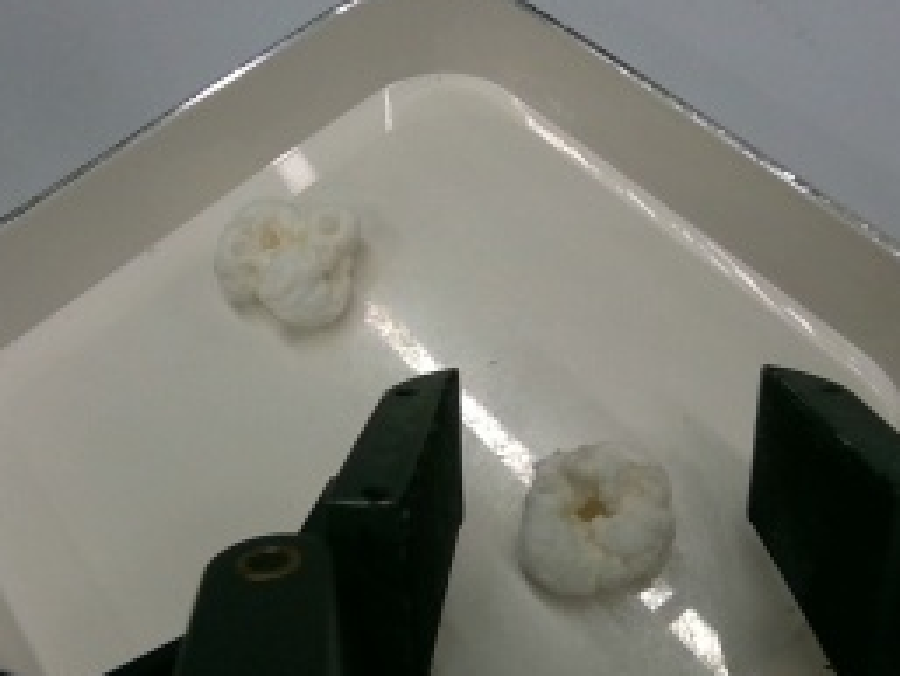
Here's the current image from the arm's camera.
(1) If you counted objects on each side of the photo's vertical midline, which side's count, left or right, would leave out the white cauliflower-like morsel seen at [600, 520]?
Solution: left
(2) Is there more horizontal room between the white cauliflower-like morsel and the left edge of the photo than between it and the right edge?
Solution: yes
